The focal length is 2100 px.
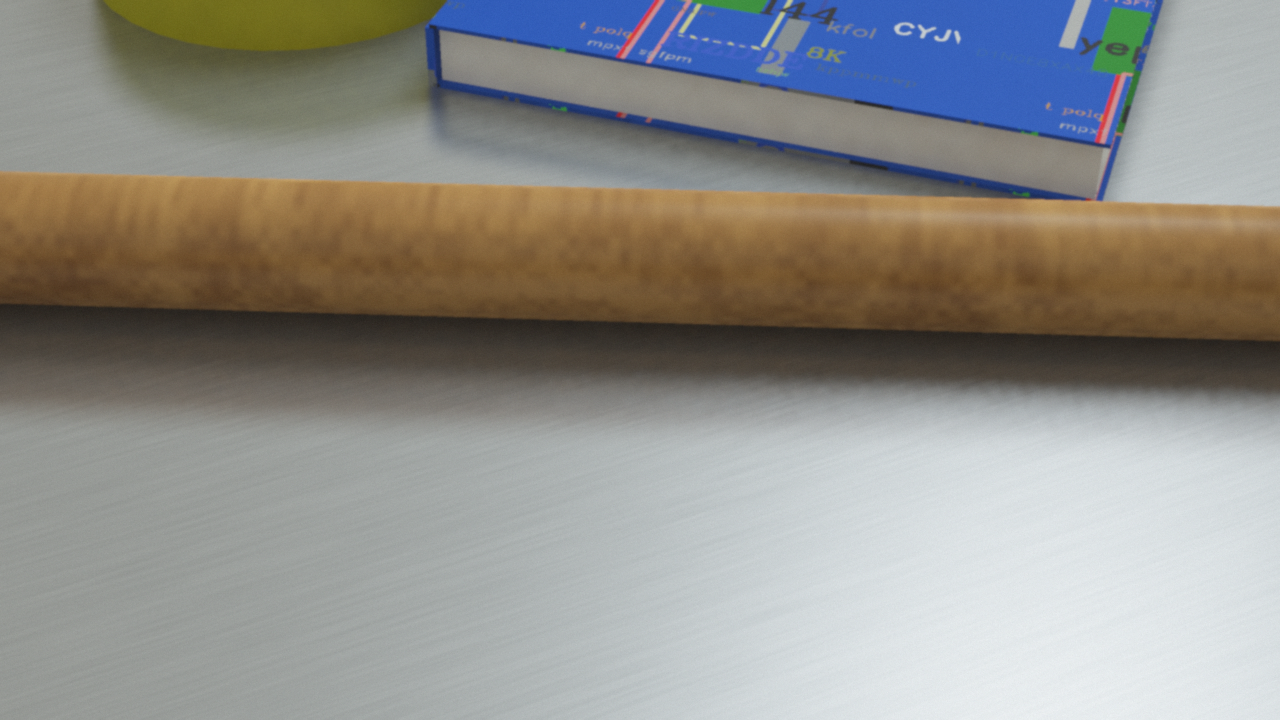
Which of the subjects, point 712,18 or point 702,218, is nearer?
point 702,218

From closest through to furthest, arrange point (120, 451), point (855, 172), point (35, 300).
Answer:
1. point (120, 451)
2. point (35, 300)
3. point (855, 172)

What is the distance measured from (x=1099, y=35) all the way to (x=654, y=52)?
97 millimetres

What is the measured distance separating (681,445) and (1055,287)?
0.074 meters

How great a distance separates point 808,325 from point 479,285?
61 mm

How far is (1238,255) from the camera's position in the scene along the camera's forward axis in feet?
1.236

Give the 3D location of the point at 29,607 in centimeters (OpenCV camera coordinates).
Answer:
(-9.8, 4.0, 33.8)

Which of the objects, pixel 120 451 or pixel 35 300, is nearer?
pixel 120 451

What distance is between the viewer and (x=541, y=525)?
1.159ft

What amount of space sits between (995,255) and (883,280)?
0.068ft

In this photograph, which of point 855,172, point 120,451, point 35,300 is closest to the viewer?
point 120,451

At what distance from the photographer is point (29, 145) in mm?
446

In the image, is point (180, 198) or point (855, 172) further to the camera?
point (855, 172)

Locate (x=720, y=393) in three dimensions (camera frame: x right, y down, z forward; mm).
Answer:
(15, 6, 381)

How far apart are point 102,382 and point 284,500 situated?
0.049 metres

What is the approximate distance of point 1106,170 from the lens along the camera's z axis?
43.8 cm

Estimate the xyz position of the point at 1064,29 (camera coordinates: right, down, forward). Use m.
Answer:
(0.092, -0.072, 0.455)

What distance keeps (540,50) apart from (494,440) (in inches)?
4.56

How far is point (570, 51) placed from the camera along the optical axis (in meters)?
0.448

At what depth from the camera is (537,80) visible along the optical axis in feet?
1.502

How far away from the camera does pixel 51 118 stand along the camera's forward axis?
1.491 feet

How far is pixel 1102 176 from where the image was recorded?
436 millimetres

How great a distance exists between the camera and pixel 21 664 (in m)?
0.328
